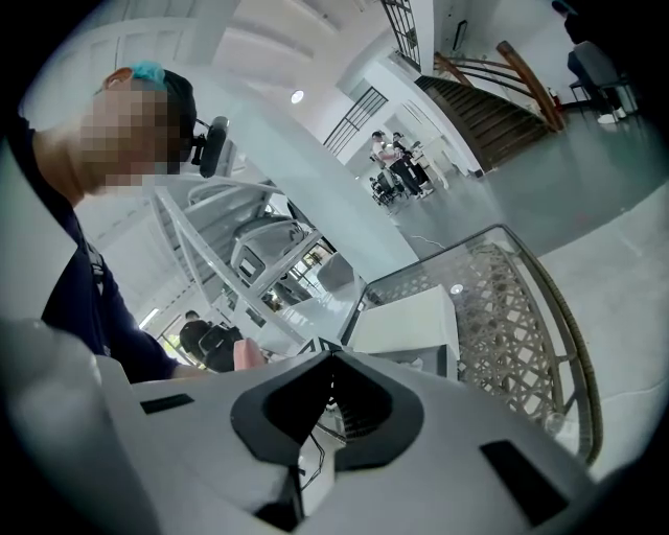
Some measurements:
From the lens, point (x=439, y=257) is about 0.51 meters away.
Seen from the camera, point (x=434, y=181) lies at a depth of 2.84 meters.
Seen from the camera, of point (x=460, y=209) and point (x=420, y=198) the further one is point (x=420, y=198).
